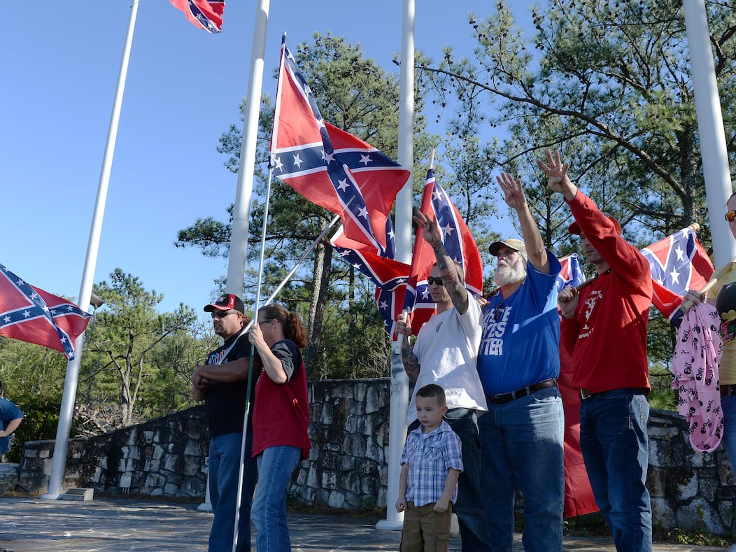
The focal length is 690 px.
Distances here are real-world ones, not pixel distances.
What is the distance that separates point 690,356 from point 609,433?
0.56m

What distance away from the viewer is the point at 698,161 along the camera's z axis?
10552 mm

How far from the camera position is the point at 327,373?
64.9 ft

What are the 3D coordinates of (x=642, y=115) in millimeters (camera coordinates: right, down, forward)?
(3798, -2214, 9258)

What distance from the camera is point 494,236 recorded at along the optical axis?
52.6 feet

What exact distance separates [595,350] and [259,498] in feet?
6.25

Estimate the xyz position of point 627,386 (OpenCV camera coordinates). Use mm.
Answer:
(1208, 515, 3155)

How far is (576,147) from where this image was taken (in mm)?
11938

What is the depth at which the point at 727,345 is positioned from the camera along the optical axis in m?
2.81

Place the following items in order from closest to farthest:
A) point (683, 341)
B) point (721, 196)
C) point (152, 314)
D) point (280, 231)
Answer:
point (683, 341), point (721, 196), point (280, 231), point (152, 314)

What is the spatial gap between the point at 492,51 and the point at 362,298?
9.67 meters

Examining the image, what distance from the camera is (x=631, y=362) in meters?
3.20

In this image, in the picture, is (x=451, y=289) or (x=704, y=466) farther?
(x=704, y=466)

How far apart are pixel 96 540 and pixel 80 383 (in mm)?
25372

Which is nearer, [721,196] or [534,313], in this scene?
[534,313]

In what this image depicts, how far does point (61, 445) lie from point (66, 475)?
4.93ft

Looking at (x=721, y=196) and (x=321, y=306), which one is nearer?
(x=721, y=196)

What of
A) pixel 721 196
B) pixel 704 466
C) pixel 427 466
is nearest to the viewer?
pixel 427 466

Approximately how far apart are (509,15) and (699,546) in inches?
341

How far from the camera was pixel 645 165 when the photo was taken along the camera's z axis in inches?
436

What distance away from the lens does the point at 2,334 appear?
8758mm

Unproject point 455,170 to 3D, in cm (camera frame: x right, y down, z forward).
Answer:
(158, -190, 1222)

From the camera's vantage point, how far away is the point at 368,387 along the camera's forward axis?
9.52 meters
